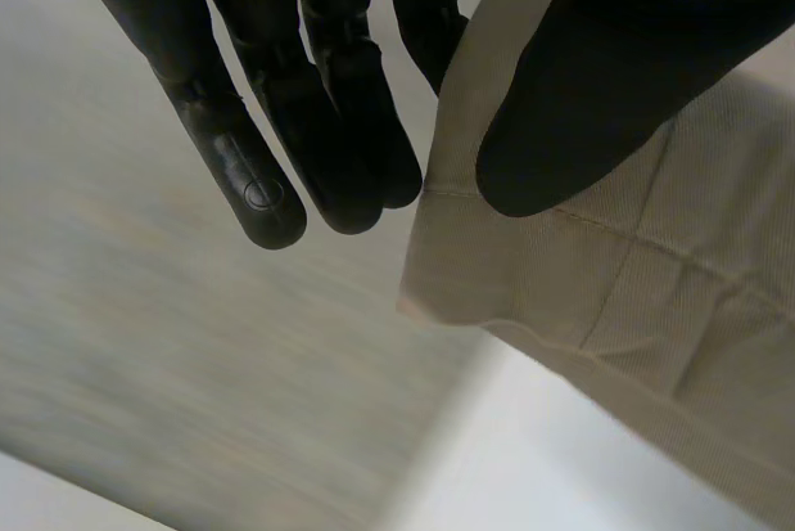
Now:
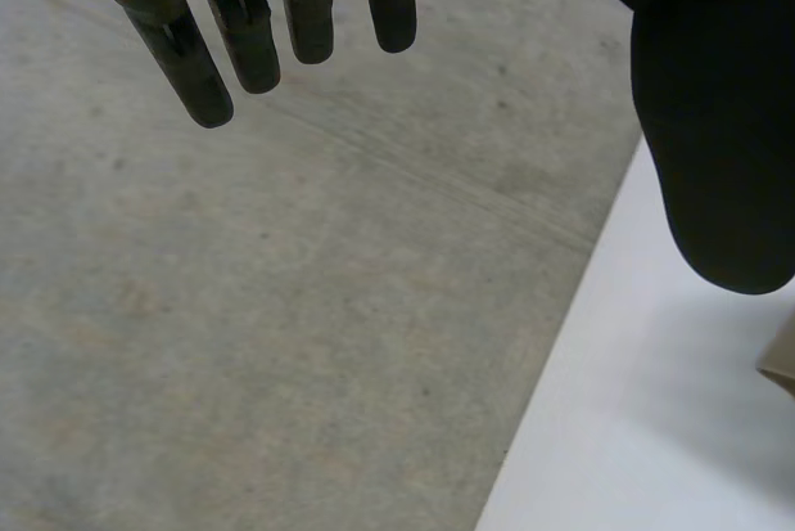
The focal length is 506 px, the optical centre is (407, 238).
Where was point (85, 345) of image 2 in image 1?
[131, 238]
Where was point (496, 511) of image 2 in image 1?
[477, 402]
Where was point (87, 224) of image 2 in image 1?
[138, 125]
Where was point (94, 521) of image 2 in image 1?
[134, 391]
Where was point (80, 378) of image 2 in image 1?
[125, 267]
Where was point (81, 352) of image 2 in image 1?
[127, 244]
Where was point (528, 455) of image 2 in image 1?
[509, 361]
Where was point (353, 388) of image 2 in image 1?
[371, 299]
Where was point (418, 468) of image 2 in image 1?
[416, 367]
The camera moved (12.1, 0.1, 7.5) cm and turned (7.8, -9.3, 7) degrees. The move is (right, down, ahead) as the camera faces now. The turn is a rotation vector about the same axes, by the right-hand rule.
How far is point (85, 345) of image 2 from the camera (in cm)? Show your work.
Match in image 1: (131, 238)
Lens distortion: small
Corrected for the turn = (131, 238) rotated by (-7.8, 9.3, -7) degrees = (233, 332)
Shift in x = 233 - 85 = 148 px
Pixels from centre = 233 - 407 = -174 px
Depth = (focal length × move right - pixels from centre × move ahead) / shift = (506 × 12.1 - (-174) × 7.5) / 148 = (6122.6 - (-1305)) / 148 = 7427.6 / 148 = 50.2 cm
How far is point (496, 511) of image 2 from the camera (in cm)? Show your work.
Match in image 1: (477, 402)
Lens distortion: small
Corrected for the turn = (477, 402) rotated by (-7.8, 9.3, -7) degrees = (596, 475)
Shift in x = 596 - 496 = 100 px
Pixels from centre = 596 - 407 = 189 px
Depth = (focal length × move right - pixels from centre × move ahead) / shift = (506 × 12.1 - 189 × 7.5) / 100 = (6122.6 - 1417.5) / 100 = 4705.1 / 100 = 47.1 cm
